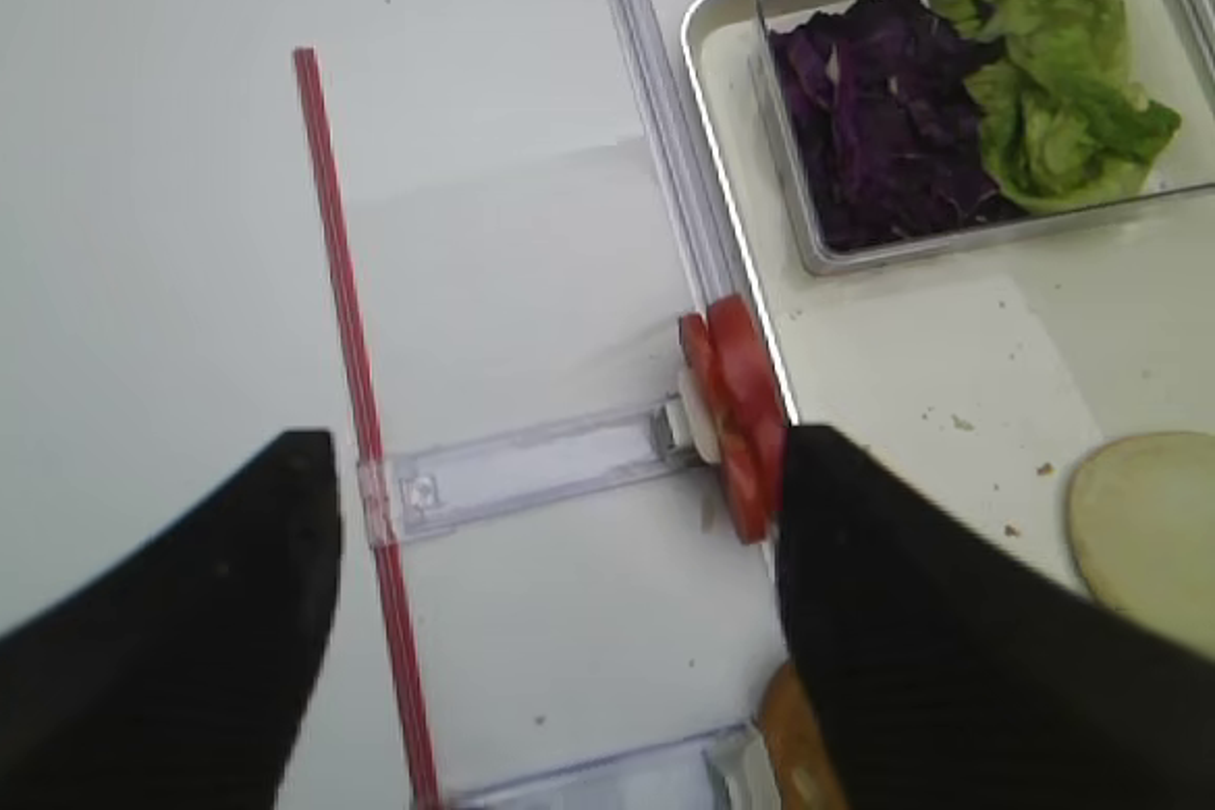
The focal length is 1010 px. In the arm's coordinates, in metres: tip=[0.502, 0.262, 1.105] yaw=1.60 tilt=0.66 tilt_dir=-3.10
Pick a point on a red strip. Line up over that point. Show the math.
Red strip: at (399, 634)
Where the gripper would land: (557, 548)
Error right in the picture ≈ -0.068 m
Error up in the picture ≈ -0.034 m
Picture right, in the arm's axes = (cos(yaw), sin(yaw)) = (cos(1.60), sin(1.60)) = (-0.029, 1.000)
Picture up, in the arm's axes = (-sin(yaw), cos(yaw)) = (-1.000, -0.029)
Move = error right * picture right + error up * picture up = -0.068 * (-0.029, 1.000) + (-0.034) * (-1.000, -0.029) = (0.036, -0.067) m
Goal = tip + move = (0.502, 0.262) + (0.036, -0.067) = (0.538, 0.195) m
Length of the move = sqrt(0.036^2 + (-0.067)^2) = 0.076 m
Lined up to begin with (within 0.02 m)? 0.076 >= 0.02, so no
